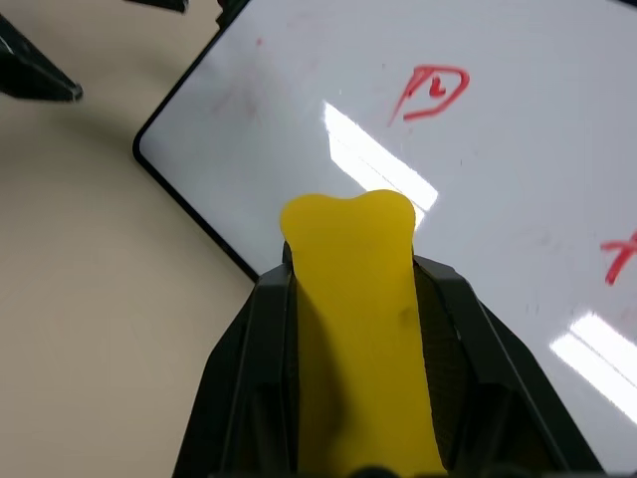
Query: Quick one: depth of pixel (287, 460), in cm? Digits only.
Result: 6.6
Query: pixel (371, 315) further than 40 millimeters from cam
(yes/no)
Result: yes
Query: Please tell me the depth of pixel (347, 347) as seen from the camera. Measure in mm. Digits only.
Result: 84
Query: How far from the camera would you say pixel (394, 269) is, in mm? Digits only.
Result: 91
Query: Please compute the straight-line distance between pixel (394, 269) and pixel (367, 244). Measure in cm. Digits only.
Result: 0.9
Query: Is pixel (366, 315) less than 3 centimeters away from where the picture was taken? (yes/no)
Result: no
